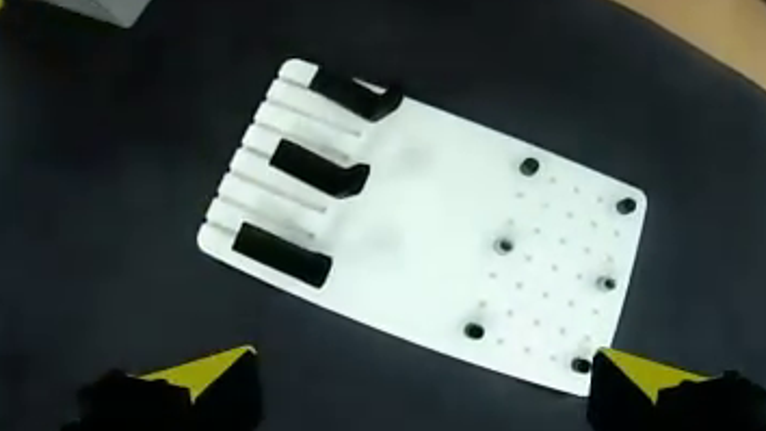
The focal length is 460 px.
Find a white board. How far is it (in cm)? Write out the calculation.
Location: (496, 265)
Opposite edges: (388, 331), (469, 121)
Size in the image = √((469 − 388)² + (331 − 121)²) = 225 px
Real size ≈ 15.8 cm
Depth = focal length × real size / size in the image = 460 × 15.8 / 225 = 32.3 cm
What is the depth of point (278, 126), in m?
0.31
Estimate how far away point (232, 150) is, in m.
0.31
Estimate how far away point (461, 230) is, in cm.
31.0
